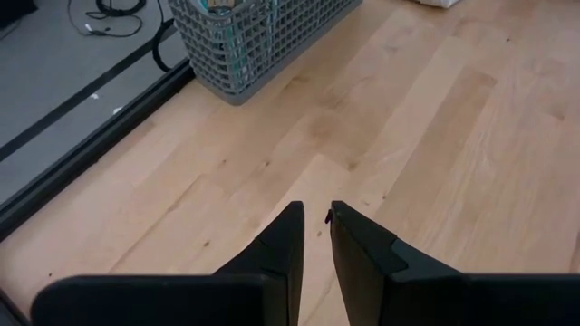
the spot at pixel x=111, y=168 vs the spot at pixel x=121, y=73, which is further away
The spot at pixel x=121, y=73.

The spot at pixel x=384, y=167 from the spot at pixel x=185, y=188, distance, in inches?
Approx. 9.1 inches.

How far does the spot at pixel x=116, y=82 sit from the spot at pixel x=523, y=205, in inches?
Approx. 66.6 inches.

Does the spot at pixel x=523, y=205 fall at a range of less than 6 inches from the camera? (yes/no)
No.

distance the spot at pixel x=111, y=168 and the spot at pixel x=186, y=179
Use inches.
Approx. 3.6 inches.

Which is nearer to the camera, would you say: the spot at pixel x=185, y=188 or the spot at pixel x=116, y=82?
The spot at pixel x=185, y=188.

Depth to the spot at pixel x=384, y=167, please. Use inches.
Approx. 13.5 inches.

